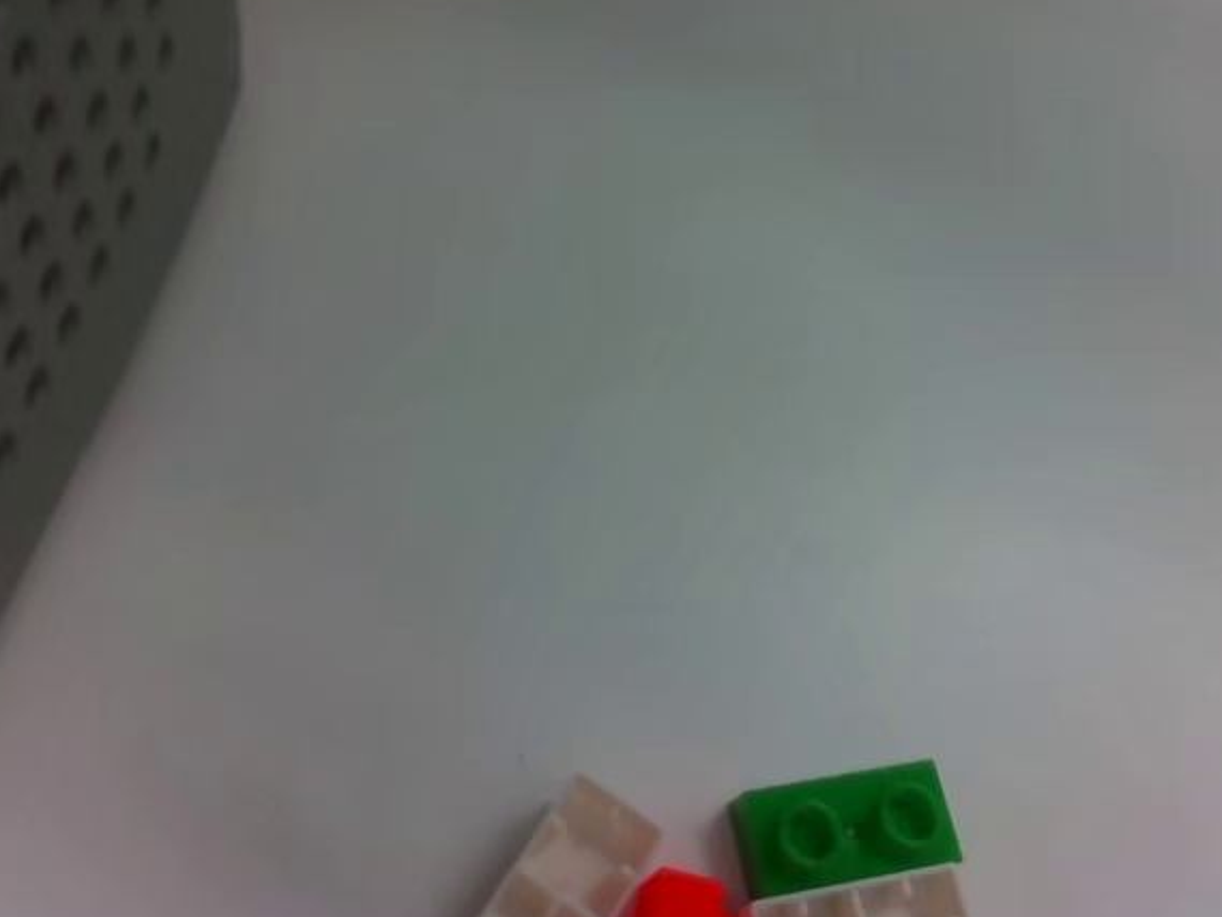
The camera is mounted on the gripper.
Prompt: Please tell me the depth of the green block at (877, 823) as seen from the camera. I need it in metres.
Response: 0.189 m.

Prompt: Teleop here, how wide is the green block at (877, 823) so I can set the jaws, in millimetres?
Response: 14 mm.

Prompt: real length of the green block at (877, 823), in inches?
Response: 1.2 in.

